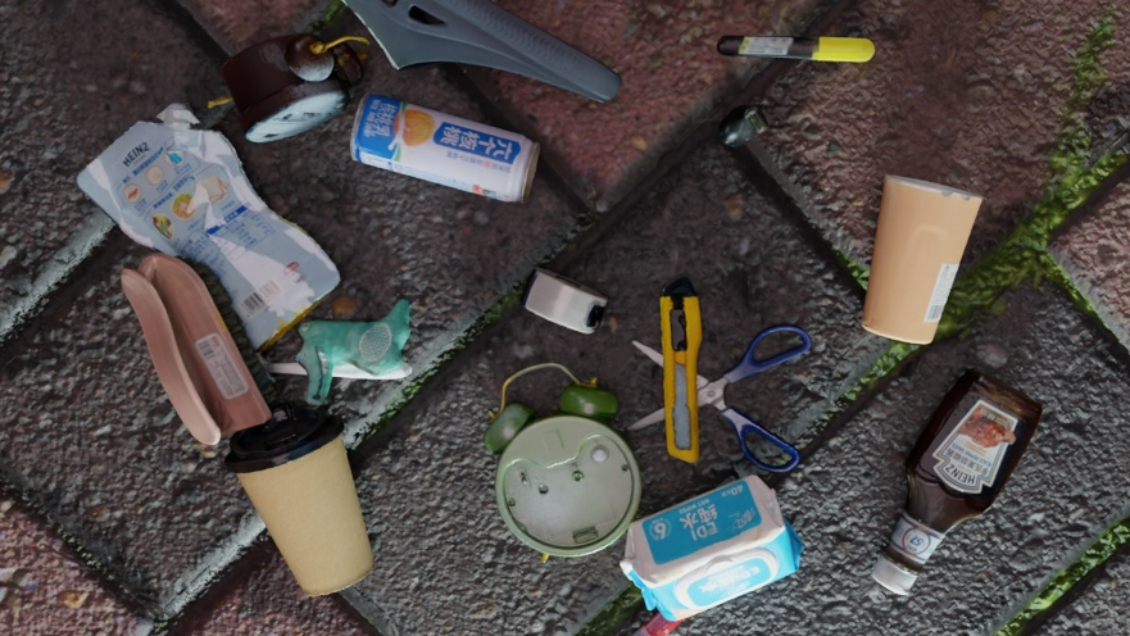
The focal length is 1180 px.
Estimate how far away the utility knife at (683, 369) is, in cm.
95.5
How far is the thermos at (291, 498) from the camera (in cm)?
93.4
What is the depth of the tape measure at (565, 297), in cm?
92.5
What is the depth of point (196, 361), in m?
0.856
